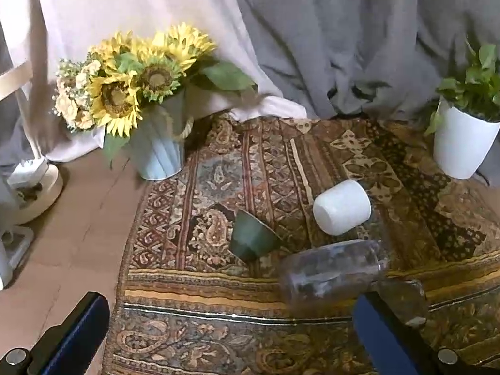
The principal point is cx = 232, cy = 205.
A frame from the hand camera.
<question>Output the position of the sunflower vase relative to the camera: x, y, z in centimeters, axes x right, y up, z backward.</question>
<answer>(-12.8, 10.6, -50.1)</answer>
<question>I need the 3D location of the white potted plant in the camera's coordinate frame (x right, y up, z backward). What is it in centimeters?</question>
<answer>(43.0, 13.0, -41.0)</answer>
